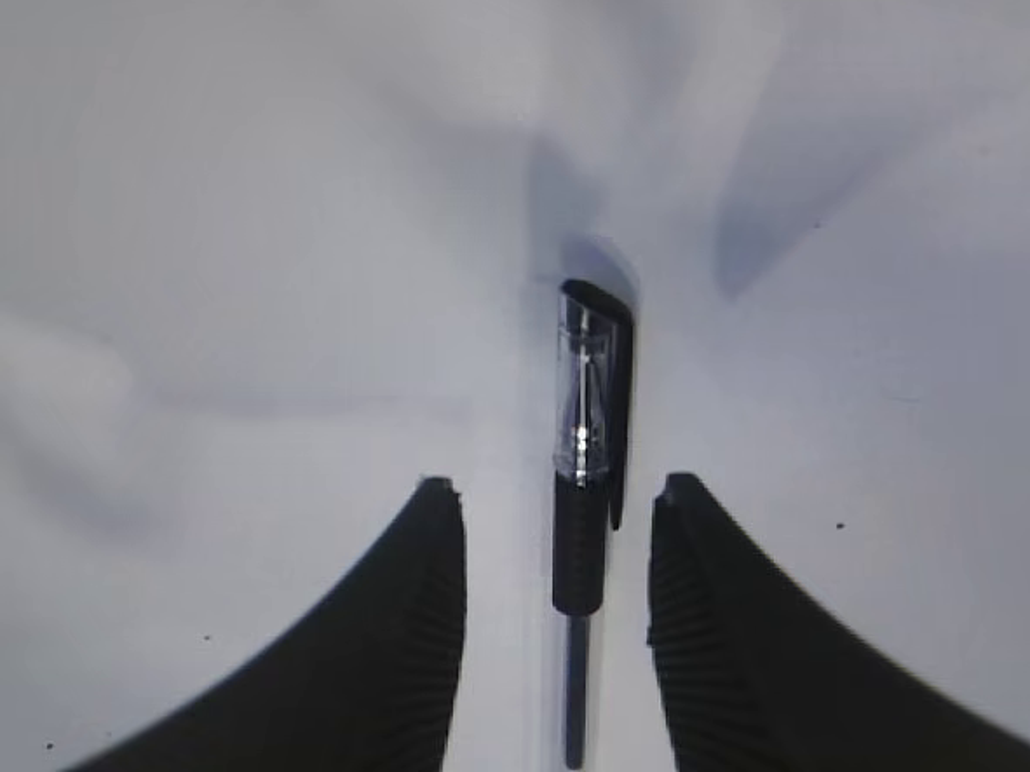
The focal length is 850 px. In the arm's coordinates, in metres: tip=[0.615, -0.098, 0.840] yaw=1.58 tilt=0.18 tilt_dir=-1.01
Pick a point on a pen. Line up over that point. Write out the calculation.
Pen: pixel (588, 441)
Where the gripper would land: (577, 376)
Offset right in the image: about 0.002 m
Offset up in the image: about -0.013 m
Image right, in the arm's axes = (cos(yaw), sin(yaw)) = (cos(1.58), sin(1.58)) = (-0.009, 1.000)
Image up, in the arm's axes = (-sin(yaw), cos(yaw)) = (-1.000, -0.009)
Move = offset right * image right + offset up * image up = 0.002 * (-0.009, 1.000) + (-0.013) * (-1.000, -0.009) = (0.013, 0.002) m
Target = tip + move = (0.615, -0.098) + (0.013, 0.002) = (0.628, -0.096) m
Distance to move = sqrt(0.013^2 + 0.002^2) = 0.013 m
Lined up to begin with (within 0.02 m)? 0.013 < 0.02, so yes
